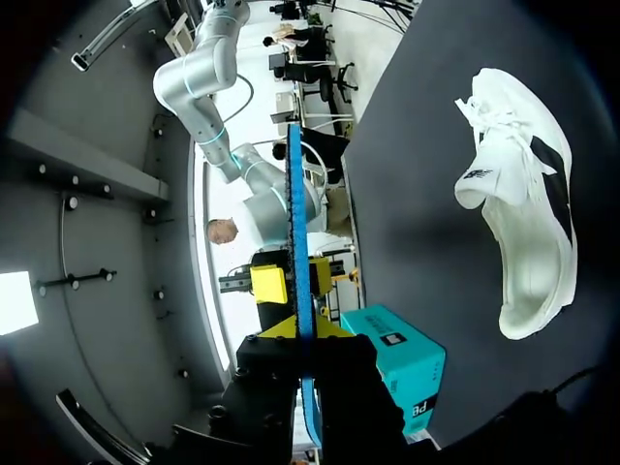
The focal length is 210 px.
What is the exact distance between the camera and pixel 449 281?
32.3cm

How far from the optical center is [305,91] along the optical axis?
275.7 centimetres

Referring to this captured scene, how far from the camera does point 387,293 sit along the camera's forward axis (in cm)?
63.0

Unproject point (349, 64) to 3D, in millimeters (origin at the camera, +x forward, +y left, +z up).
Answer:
(2071, -583, 2448)

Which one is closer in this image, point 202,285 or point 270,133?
point 202,285

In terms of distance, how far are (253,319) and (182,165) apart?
2.865 m

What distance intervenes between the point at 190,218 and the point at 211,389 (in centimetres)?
308.5

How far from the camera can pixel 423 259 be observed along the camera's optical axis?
41.3cm

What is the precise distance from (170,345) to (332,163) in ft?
11.778

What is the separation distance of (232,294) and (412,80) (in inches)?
136.19

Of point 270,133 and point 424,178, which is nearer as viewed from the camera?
point 424,178

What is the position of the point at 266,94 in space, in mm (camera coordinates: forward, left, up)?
(3243, 804, 2813)

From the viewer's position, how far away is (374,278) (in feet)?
2.453

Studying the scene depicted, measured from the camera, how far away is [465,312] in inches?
10.60

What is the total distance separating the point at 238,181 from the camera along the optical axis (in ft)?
10.427

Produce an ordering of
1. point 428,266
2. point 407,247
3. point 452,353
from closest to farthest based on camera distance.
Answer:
1. point 452,353
2. point 428,266
3. point 407,247

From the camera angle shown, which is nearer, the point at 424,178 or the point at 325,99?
the point at 424,178

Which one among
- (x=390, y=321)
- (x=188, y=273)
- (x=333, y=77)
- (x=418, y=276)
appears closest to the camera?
(x=418, y=276)

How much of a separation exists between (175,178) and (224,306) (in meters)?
2.312

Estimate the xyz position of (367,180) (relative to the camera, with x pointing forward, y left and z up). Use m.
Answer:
(0.700, -0.216, 0.207)

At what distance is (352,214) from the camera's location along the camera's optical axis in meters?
0.945

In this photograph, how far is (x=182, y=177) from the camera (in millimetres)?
2811

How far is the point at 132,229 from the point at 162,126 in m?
2.032
